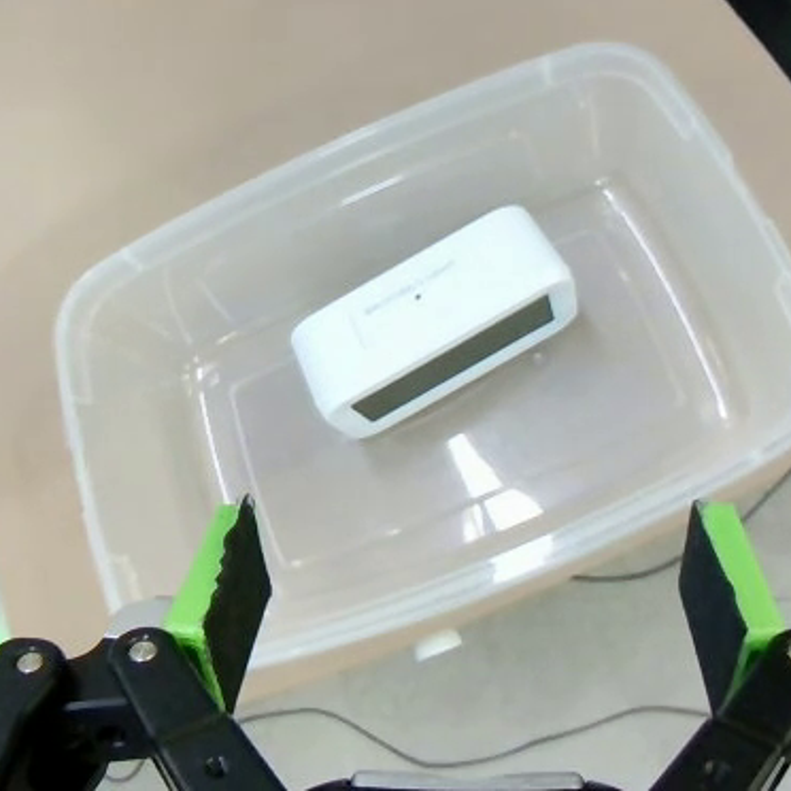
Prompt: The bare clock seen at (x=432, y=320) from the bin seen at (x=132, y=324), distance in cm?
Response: 16.8 cm

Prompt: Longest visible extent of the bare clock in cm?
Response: 13.2 cm

